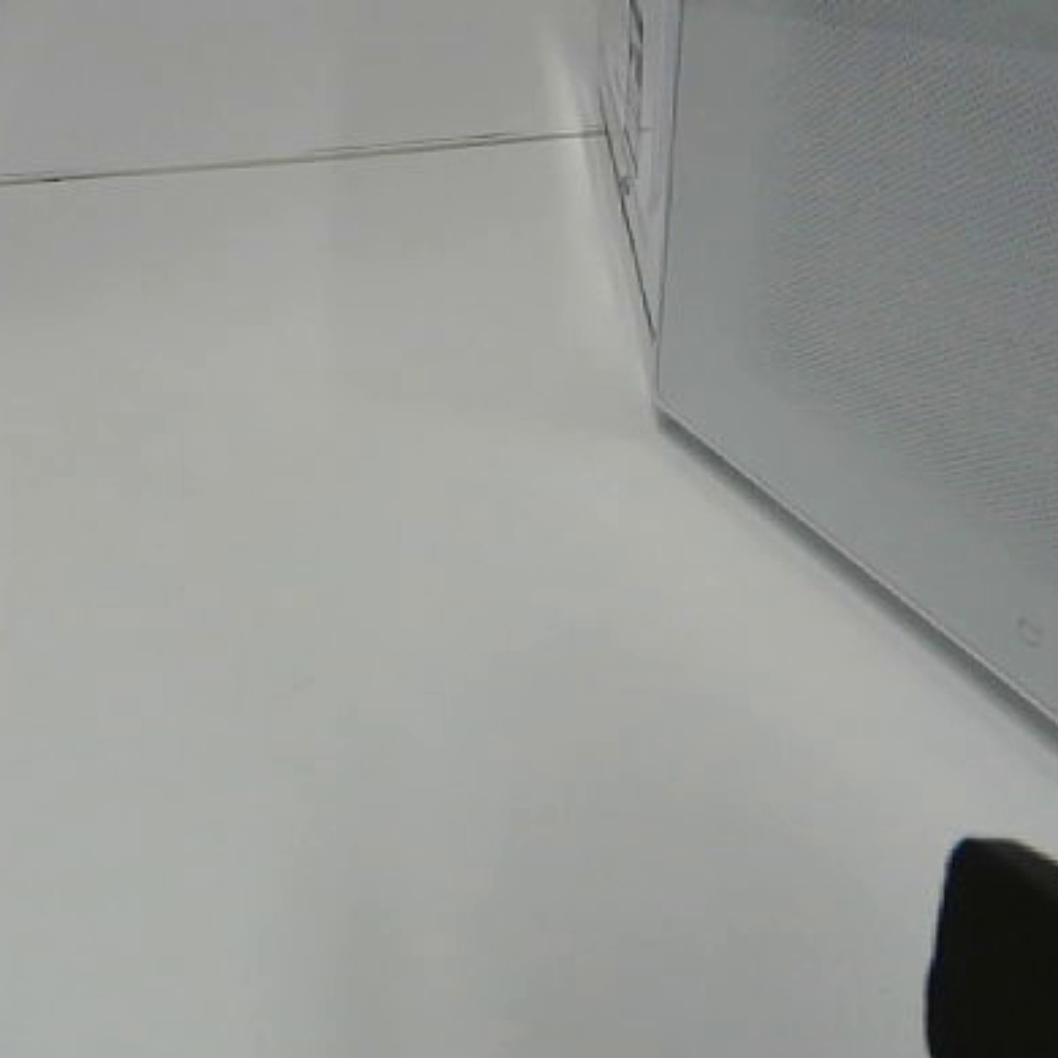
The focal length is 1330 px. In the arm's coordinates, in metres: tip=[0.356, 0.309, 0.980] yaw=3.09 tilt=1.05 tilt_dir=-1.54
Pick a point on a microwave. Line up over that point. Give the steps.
Microwave: pixel (953, 237)
Where the gripper would land: below the image
Error right in the image ≈ 0.137 m
Error up in the image ≈ 0.252 m
Image right, in the arm's axes = (cos(yaw), sin(yaw)) = (cos(3.09), sin(3.09)) = (-0.999, 0.052)
Image up, in the arm's axes = (-sin(yaw), cos(yaw)) = (-0.052, -0.999)
Move = error right × image right + error up × image up = 0.137 × (-0.999, 0.052) + 0.252 × (-0.052, -0.999) = (-0.150, -0.245) m
Target = tip + move = (0.356, 0.309) + (-0.150, -0.245) = (0.206, 0.064) m
Distance to move = √((-0.150)² + (-0.245)²) = 0.287 m
Lined up to begin with (within 0.02 m)? 0.287 ≥ 0.02, so no
